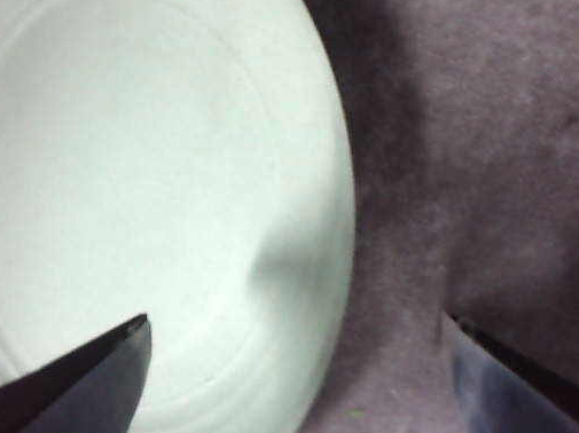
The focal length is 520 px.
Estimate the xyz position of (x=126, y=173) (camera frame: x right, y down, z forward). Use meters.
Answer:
(-0.056, -0.015, 0.180)

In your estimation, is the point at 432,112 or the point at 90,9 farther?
the point at 90,9

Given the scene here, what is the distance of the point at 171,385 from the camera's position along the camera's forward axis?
16.8cm

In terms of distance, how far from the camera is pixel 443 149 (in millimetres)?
132

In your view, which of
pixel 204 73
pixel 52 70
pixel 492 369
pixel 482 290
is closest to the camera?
pixel 492 369

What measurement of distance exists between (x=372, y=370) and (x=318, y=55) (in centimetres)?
8.5

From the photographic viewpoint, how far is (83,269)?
0.190 metres

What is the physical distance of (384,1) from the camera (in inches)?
5.45

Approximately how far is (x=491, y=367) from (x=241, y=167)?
0.289 ft

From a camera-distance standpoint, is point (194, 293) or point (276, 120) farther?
point (194, 293)

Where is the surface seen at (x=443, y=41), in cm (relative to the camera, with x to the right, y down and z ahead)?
(3.9, -4.5, 13.2)

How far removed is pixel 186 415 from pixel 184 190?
0.234 feet

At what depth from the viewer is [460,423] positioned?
13.2cm

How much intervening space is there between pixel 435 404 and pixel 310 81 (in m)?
0.090

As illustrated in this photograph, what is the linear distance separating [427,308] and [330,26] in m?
0.082

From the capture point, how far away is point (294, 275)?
145mm

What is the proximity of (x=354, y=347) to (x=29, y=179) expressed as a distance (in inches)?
5.39

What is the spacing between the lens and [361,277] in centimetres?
14.3

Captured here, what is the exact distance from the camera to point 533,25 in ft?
0.401

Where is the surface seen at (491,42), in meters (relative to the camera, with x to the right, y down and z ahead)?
(0.049, -0.043, 0.127)

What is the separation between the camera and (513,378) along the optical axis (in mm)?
100

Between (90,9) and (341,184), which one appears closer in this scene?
(341,184)

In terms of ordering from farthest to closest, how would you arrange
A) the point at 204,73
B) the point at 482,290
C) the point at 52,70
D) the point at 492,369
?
1. the point at 52,70
2. the point at 204,73
3. the point at 482,290
4. the point at 492,369
